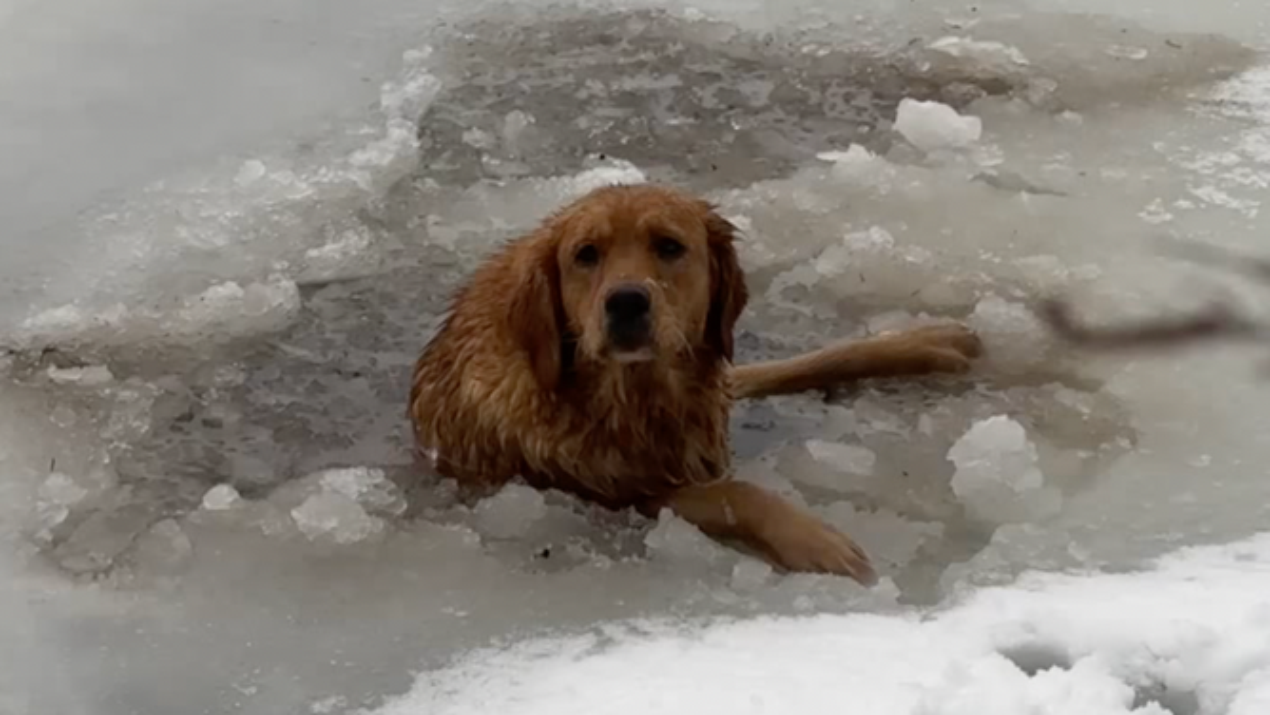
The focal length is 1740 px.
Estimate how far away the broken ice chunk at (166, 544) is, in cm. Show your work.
Edge pixels: (135, 548), (192, 548)
Real size ≈ 14.7 cm
Apparent size = 192 - 135 = 57 px
Depth = focal length * real size / apparent size = 1740 * 14.7 / 57 = 448.7 cm
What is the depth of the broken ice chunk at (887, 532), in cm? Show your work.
Edge pixels: (814, 506), (943, 534)
Real size ≈ 34.4 cm
Apparent size = sqrt((943 - 814)^2 + (534 - 506)^2) = 132 px
Depth = focal length * real size / apparent size = 1740 * 34.4 / 132 = 453.5 cm
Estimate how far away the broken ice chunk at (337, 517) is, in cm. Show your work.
Edge pixels: (290, 511), (383, 527)
Real size ≈ 25.2 cm
Apparent size = sqrt((383 - 290)^2 + (527 - 511)^2) = 94 px
Depth = focal length * real size / apparent size = 1740 * 25.2 / 94 = 466.5 cm
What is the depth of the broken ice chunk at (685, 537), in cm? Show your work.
Edge pixels: (659, 514), (733, 561)
Real size ≈ 22.7 cm
Apparent size = sqrt((733 - 659)^2 + (561 - 514)^2) = 88 px
Depth = focal length * real size / apparent size = 1740 * 22.7 / 88 = 448.8 cm
